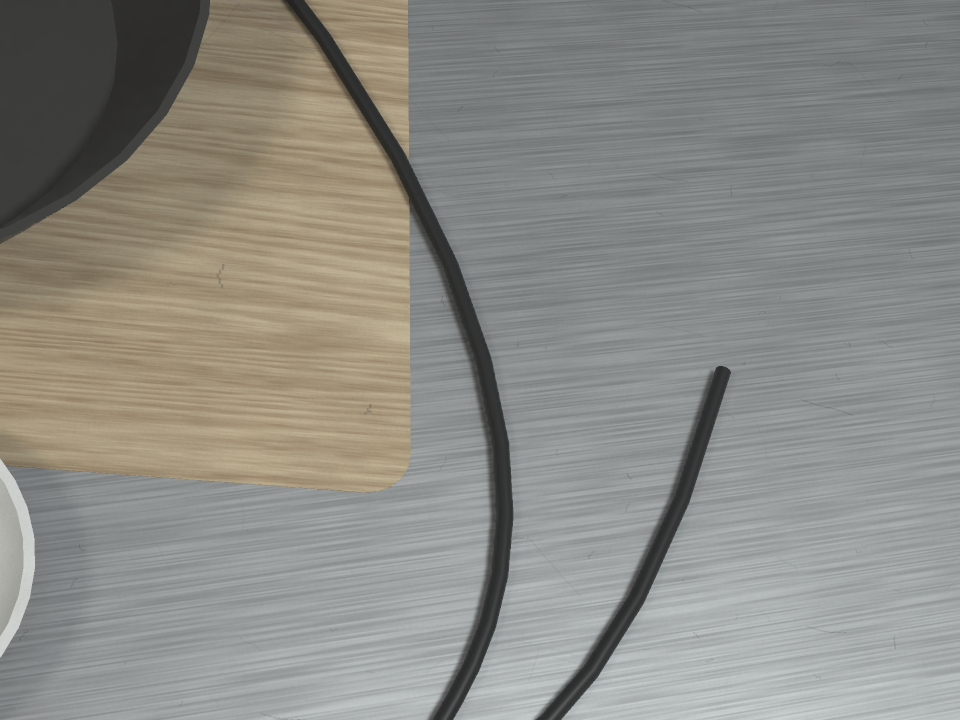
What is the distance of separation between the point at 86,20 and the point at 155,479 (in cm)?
16.8

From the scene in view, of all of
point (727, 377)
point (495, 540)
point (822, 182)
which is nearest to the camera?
point (495, 540)

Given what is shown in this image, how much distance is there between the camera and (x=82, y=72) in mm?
656

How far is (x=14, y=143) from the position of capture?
2.088 ft

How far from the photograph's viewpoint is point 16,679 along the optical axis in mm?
552

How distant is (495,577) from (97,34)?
8.89 inches

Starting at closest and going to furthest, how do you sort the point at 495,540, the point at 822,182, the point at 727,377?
the point at 495,540 → the point at 727,377 → the point at 822,182

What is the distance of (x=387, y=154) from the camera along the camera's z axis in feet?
2.187

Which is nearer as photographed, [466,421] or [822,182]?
[466,421]

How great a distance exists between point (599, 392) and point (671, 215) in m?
0.077

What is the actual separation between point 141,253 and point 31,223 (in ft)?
0.198

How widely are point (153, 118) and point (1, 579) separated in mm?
144

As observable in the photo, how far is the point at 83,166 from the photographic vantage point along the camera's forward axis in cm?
62.1

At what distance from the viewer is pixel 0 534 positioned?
55.7cm

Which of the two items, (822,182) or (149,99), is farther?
(822,182)

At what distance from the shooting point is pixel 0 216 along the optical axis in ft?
2.039

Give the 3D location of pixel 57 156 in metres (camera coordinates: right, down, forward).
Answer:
(-0.132, -0.064, 0.637)

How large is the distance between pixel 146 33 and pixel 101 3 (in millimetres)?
31

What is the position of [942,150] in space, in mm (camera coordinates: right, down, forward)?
(164, -74, 722)

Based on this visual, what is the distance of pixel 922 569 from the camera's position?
0.630 m

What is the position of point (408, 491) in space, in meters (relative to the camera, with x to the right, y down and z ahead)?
(-0.021, 0.039, 0.607)

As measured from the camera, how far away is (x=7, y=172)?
0.630m
